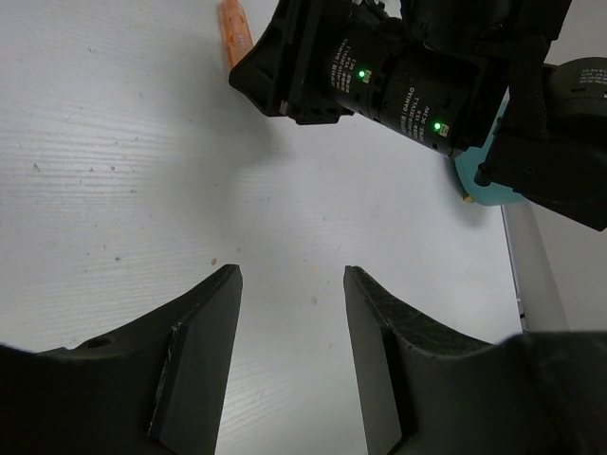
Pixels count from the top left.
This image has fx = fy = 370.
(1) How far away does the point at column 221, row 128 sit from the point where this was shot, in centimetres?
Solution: about 31.4 cm
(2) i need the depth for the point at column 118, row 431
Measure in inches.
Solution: about 2.4 in
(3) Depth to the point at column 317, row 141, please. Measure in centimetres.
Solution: about 38.7 cm
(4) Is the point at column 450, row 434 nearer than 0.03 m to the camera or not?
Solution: nope
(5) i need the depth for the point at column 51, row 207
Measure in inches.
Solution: about 8.9 in
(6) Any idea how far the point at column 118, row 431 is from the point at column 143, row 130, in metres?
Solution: about 0.253 m
